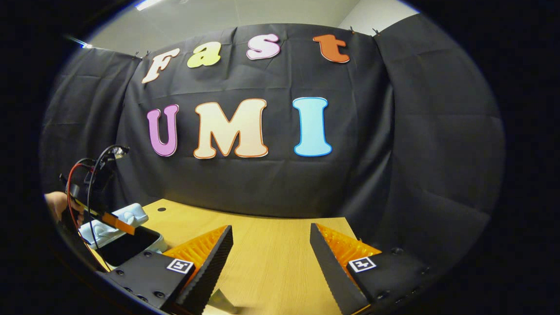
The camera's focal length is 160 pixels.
1. Is the surface at (391, 169) nearer than 2 metres to the camera or not? Write 1 for yes and 0 for no.
1
2. Between the surface at (212, 149) and the surface at (391, 169), how far is it?
approximately 0.980 metres
3. i need the depth for the surface at (251, 44)
approximately 0.691 metres
4. How far are the surface at (251, 44) and the surface at (357, 115) from each other?
approximately 0.763 metres
5. Give the depth of the surface at (354, 195) relative to the camera.
approximately 0.773 metres
6. Could you work out the distance between the surface at (312, 190) and the surface at (287, 83)?
approximately 0.618 metres
